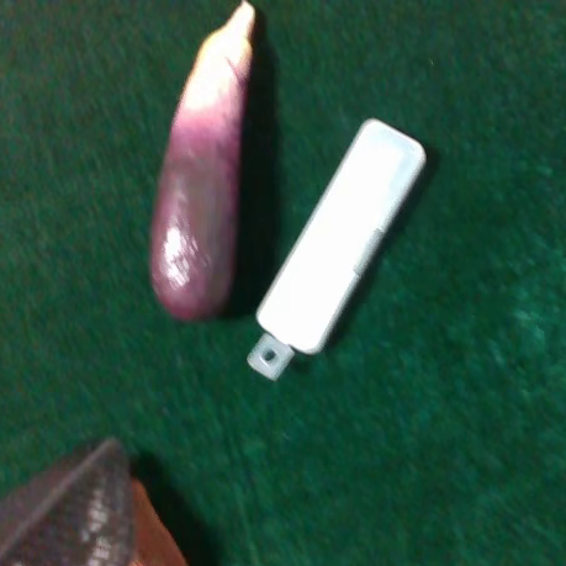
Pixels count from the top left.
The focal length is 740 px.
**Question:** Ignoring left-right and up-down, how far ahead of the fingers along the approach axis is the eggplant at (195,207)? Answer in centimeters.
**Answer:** 27.1

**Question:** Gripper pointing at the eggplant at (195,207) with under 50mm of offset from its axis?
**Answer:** Nope

